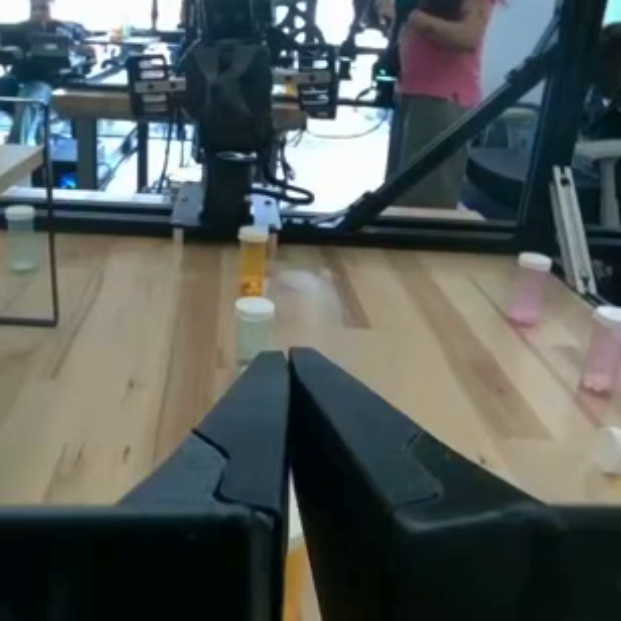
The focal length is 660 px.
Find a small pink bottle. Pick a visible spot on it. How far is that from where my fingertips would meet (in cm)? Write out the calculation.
Where the fingertips would meet: at (285, 378), depth ≈ 11.0 cm
Small pink bottle: at (533, 265), depth ≈ 57.2 cm
Ahead = object depth - fingertip depth = 57.2 - 11.0 = 46.2 cm
Right of the fingertips ≈ 26.1 cm
Down from the fingertips ≈ -1.8 cm
Straight-line distance = √(ahead² + right² + down²) = √(46.2² + 26.1² + (-1.8)²) = 53.1 cm
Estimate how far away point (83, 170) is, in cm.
211.9
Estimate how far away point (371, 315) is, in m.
0.59
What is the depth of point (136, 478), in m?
0.37
